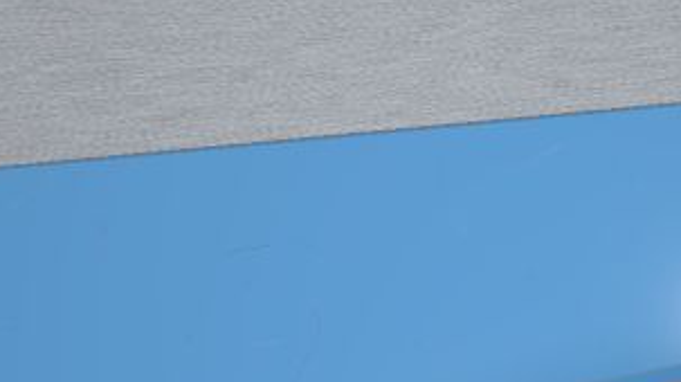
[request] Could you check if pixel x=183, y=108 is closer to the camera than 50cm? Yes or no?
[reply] no
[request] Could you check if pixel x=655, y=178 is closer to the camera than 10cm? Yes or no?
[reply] no
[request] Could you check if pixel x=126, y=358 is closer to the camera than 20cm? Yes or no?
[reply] no
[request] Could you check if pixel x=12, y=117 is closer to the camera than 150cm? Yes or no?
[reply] yes
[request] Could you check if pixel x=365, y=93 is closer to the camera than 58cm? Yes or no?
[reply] no
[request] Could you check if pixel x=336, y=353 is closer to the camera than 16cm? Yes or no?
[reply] no
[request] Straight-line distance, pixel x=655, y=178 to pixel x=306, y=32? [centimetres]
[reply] 73cm
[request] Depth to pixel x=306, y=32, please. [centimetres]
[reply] 102cm
